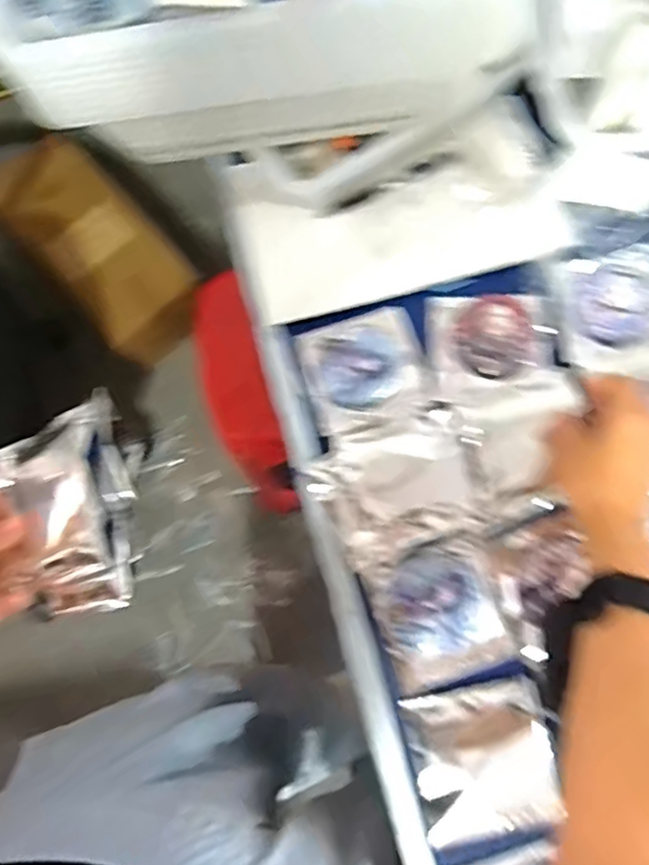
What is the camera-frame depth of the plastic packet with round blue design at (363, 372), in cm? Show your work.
Edges: (305, 388), (423, 352)
True size across the line of sight ≈ 10.7 cm
Apparent size = sqrt((423 - 305)^2 + (388 - 352)^2) = 123 px
Focal length ≈ 660 px
Depth = focal length * true size / apparent size = 660 * 10.7 / 123 = 57.4 cm
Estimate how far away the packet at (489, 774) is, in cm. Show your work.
Edges: (465, 687), (499, 838)
True size across the line of sight ≈ 11.2 cm
Apparent size = sqrt((499 - 465)^2 + (838 - 687)^2) = 155 px
Depth = focal length * true size / apparent size = 660 * 11.2 / 155 = 47.7 cm
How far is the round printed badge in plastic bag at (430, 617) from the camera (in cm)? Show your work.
Edges: (417, 549), (462, 679)
True size across the line of sight ≈ 10.4 cm
Apparent size = sqrt((462 - 417)^2 + (679 - 549)^2) = 138 px
Depth = focal length * true size / apparent size = 660 * 10.4 / 138 = 49.7 cm
